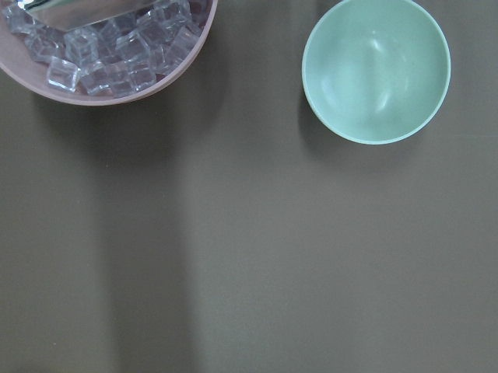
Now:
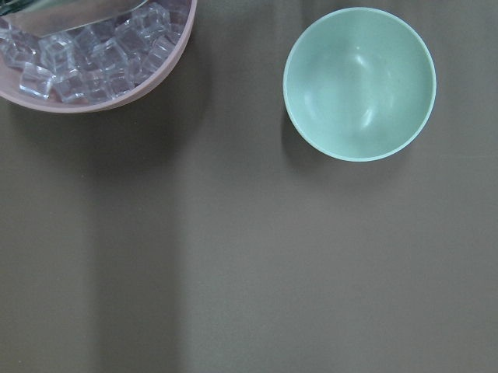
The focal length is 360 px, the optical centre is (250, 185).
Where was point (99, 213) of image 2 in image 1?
[125, 201]
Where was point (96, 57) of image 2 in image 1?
[119, 49]
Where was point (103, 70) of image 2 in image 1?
[127, 62]
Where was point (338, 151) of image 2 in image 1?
[356, 134]
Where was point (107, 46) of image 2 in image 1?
[131, 38]
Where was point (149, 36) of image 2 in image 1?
[170, 27]
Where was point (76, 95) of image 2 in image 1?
[100, 87]
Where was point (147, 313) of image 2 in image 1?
[174, 295]
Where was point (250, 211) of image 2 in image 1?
[269, 196]
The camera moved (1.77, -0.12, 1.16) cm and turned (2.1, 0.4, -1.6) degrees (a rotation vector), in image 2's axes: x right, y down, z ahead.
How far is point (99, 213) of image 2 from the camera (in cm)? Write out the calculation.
Match in image 1: (125, 201)
Lens distortion: small
Corrected for the turn = (125, 201) rotated by (-2.1, -0.4, 1.6) degrees = (121, 211)
Parallax in x = 121 - 99 = 22 px
Pixels from centre = 121 - 250 = -129 px
Depth = (focal length * move right - pixels from centre * move ahead) / parallax = (360 * 1.77 - (-129) * 1.16) / 22 = (637.2 - (-149.64)) / 22 = 786.84 / 22 = 35.8 cm
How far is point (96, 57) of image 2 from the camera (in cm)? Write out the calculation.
Match in image 1: (119, 49)
Lens distortion: small
Corrected for the turn = (119, 49) rotated by (-2.1, -0.4, 1.6) degrees = (122, 60)
Parallax in x = 122 - 96 = 26 px
Pixels from centre = 122 - 250 = -128 px
Depth = (focal length * move right - pixels from centre * move ahead) / parallax = (360 * 1.77 - (-128) * 1.16) / 26 = (637.2 - (-148.48)) / 26 = 785.68 / 26 = 30.2 cm
